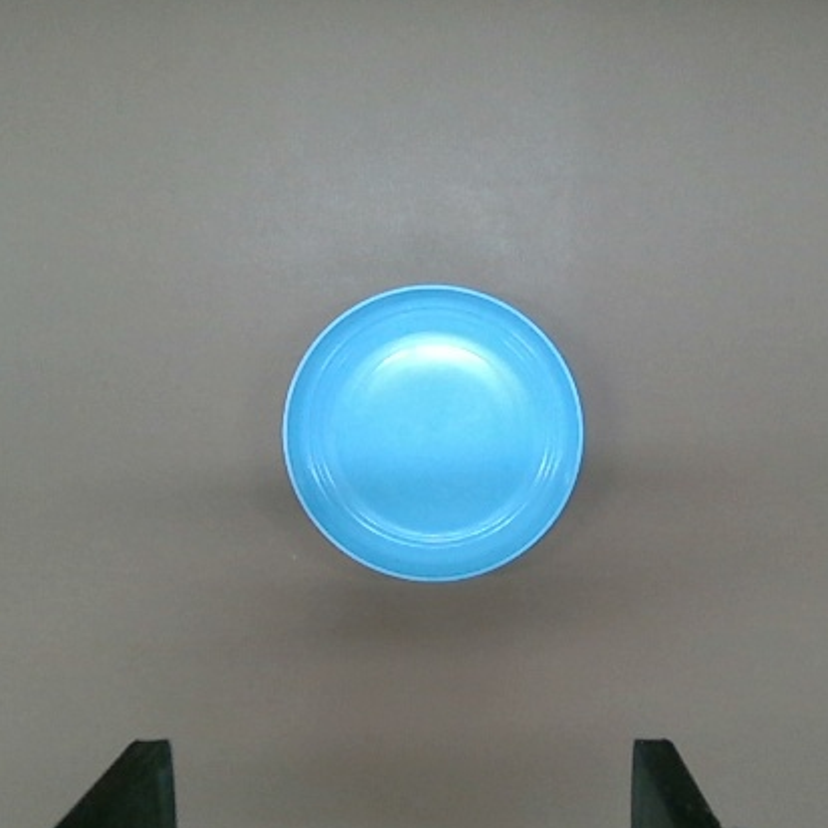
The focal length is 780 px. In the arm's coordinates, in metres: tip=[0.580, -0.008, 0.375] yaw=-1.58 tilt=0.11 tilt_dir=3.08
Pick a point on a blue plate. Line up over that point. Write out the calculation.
Blue plate: at (433, 419)
Going straight down, the gripper lands at: (442, 446)
Offset right in the picture ≈ -0.006 m
Offset up in the picture ≈ 0.019 m
Picture right, in the arm's axes = (cos(yaw), sin(yaw)) = (cos(-1.58), sin(-1.58)) = (-0.009, -1.000)
Picture up, in the arm's axes = (-sin(yaw), cos(yaw)) = (1.000, -0.009)
Move = offset right × picture right + offset up × picture up = -0.006 × (-0.009, -1.000) + 0.019 × (1.000, -0.009) = (0.019, 0.006) m
New position = tip + move = (0.580, -0.008) + (0.019, 0.006) = (0.599, -0.002) m
Length of the move = √(0.019² + 0.006²) = 0.01992 m
Lined up before moving (within 0.02 m)? 0.01992 < 0.02, so yes
